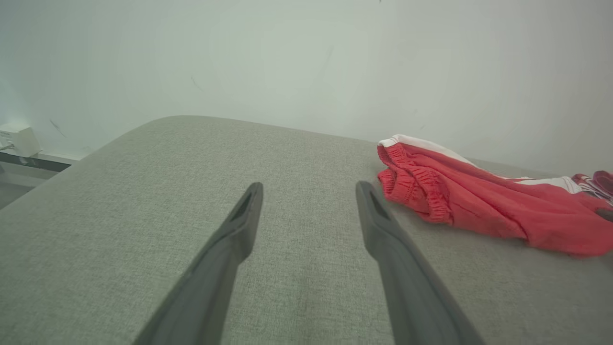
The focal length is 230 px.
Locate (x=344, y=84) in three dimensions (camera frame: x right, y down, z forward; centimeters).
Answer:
(8.8, -23.6, 55.6)

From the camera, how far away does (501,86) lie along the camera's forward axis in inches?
21.09

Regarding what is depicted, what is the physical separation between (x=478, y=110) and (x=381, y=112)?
0.242 metres

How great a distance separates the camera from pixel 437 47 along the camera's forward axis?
503mm

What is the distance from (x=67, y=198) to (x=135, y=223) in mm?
99

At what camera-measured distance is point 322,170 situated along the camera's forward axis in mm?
315

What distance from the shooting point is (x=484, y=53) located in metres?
0.503

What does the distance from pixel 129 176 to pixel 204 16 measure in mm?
424

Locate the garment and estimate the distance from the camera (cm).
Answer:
(479,196), 24.4 cm

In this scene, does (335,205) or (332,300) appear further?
(335,205)

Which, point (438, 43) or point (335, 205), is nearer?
point (335, 205)

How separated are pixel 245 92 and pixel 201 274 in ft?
1.917

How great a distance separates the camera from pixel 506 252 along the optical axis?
9.32 inches

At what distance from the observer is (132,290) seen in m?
0.165

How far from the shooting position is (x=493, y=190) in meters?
0.254

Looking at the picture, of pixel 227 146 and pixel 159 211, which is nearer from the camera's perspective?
pixel 159 211

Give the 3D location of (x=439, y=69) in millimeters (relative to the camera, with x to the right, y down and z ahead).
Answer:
(304, -262, 525)

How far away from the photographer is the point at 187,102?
1.955 feet
